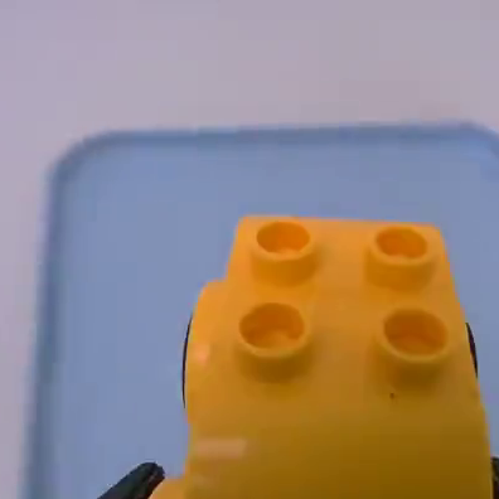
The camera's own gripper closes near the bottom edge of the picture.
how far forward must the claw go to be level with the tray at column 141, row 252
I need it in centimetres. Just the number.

17.7

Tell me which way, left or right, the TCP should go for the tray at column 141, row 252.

left

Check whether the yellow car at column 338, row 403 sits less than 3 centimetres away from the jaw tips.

Nope

